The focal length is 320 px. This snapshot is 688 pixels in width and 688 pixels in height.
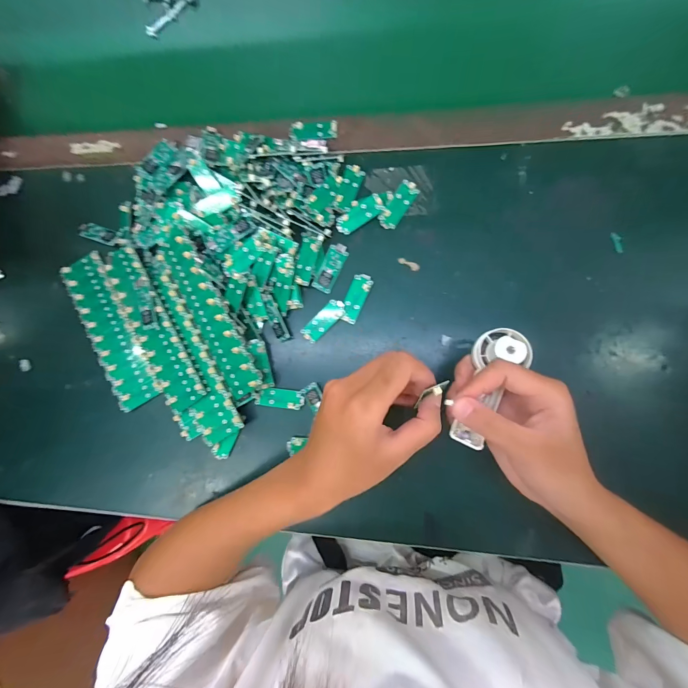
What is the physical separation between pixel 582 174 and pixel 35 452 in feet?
2.286

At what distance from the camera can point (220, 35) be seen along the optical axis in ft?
1.356

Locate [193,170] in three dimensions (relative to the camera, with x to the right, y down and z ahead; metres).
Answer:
(-0.162, -0.187, 0.346)

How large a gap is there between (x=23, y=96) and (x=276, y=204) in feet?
1.625

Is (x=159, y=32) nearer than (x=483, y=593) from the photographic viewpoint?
No

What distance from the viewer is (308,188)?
32.6 centimetres

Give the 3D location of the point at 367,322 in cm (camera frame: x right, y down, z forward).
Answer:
(2.5, -2.3, 33.0)

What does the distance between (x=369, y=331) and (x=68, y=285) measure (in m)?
0.351

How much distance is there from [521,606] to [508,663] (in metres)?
0.085

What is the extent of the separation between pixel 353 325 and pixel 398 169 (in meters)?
0.170

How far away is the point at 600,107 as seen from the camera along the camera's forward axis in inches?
12.55

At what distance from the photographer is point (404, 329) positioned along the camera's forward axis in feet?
1.070

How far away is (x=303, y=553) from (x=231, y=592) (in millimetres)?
135

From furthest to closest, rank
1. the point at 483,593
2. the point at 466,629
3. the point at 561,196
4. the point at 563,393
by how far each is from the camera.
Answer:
the point at 561,196 → the point at 483,593 → the point at 466,629 → the point at 563,393

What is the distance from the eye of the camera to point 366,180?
33.9 centimetres

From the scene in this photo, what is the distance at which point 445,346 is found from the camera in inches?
12.44

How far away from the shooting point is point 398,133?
1.133ft

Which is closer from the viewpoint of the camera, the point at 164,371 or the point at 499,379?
the point at 499,379

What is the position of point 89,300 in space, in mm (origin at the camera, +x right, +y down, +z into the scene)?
(-293, -50, 370)

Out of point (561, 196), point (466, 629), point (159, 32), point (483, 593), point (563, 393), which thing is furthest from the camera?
point (159, 32)

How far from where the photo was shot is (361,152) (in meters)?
0.343

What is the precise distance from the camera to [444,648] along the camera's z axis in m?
0.232

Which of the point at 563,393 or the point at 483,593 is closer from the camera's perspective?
the point at 563,393
